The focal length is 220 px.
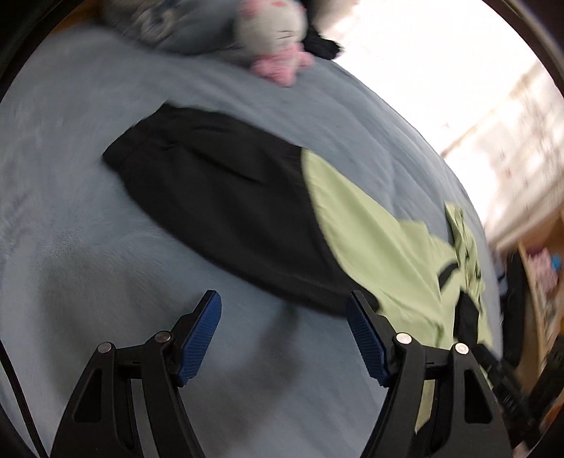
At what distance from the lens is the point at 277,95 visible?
31.8cm

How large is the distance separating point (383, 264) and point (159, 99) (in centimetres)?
32.9

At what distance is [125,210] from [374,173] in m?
0.356

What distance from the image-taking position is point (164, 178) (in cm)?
14.9

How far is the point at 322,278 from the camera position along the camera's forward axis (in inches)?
6.67

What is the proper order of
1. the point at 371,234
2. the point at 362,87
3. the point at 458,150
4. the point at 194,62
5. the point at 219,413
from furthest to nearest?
the point at 458,150
the point at 362,87
the point at 194,62
the point at 371,234
the point at 219,413

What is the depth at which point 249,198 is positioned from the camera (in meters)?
0.176

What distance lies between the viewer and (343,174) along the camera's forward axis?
283 millimetres

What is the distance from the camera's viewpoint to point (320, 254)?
17.7 centimetres

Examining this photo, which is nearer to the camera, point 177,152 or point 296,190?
point 177,152

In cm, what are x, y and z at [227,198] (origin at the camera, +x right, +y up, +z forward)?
(-4.2, 3.3, 16.7)

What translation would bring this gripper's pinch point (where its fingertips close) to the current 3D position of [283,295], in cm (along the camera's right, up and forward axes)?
(0.2, -0.5, 2.0)

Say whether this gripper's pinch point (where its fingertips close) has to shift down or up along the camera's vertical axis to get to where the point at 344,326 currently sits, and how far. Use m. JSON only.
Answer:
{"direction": "down", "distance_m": 0.037}

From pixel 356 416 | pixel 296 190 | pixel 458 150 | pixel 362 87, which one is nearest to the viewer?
pixel 356 416

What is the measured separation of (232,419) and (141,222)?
0.139m

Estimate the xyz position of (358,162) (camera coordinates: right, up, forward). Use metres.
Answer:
(0.127, 0.126, 0.327)

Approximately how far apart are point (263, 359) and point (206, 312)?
0.190 ft

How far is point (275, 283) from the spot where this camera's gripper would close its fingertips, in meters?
0.020

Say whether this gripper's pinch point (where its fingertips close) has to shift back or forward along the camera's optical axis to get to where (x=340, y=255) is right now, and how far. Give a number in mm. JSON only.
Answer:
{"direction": "forward", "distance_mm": 62}

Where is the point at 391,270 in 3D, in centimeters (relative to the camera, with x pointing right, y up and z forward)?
(12.7, -3.6, 22.7)

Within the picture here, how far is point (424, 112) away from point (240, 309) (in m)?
1.308

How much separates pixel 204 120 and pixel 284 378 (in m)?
0.243

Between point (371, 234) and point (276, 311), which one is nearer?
point (276, 311)

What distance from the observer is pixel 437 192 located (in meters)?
0.516

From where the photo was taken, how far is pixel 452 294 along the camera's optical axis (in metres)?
0.271

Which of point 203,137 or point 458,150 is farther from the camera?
point 458,150

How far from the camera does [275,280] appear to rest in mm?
152
